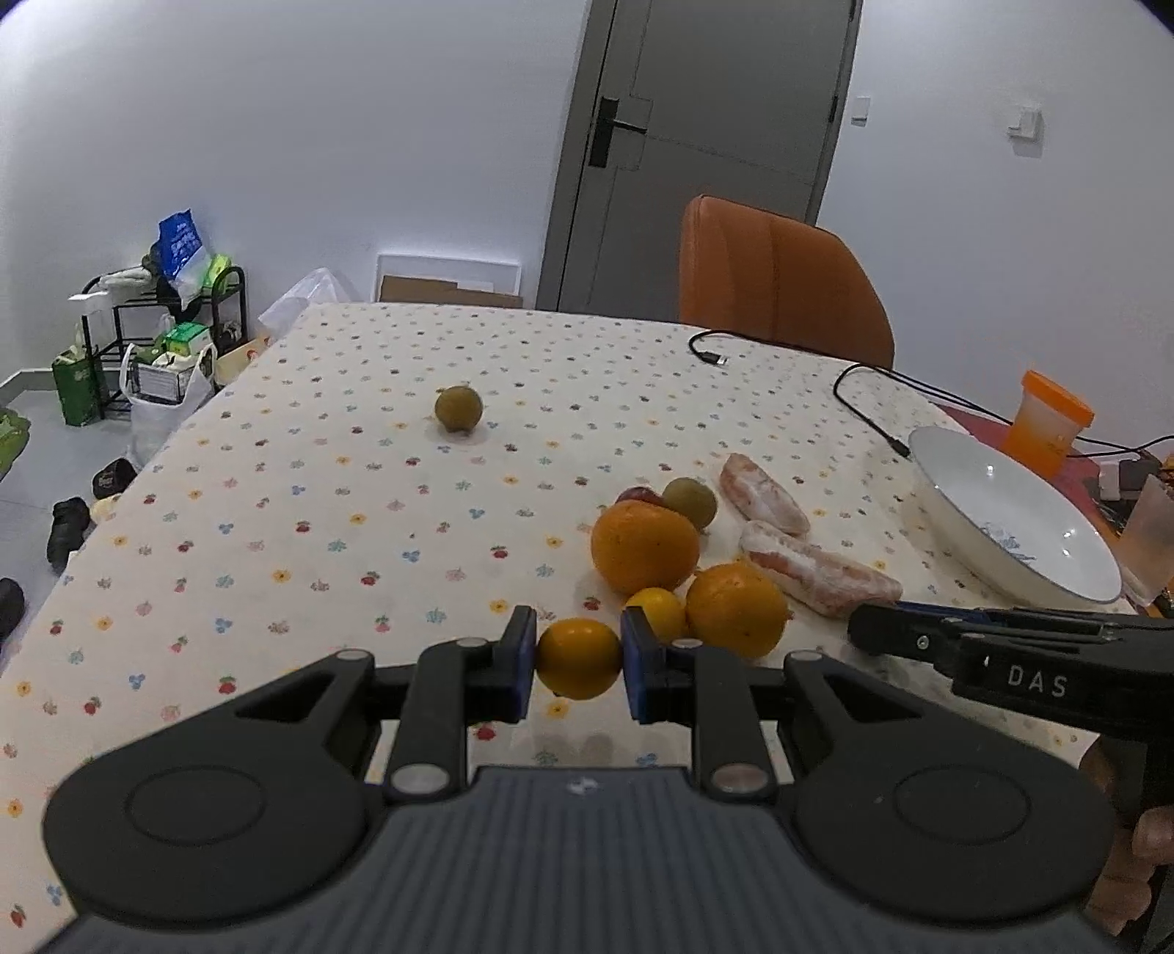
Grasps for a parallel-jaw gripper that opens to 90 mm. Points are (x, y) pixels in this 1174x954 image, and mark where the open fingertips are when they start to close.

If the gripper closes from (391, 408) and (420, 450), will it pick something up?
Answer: No

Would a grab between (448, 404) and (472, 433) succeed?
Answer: Yes

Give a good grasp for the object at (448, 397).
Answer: [[424, 418], [493, 417]]

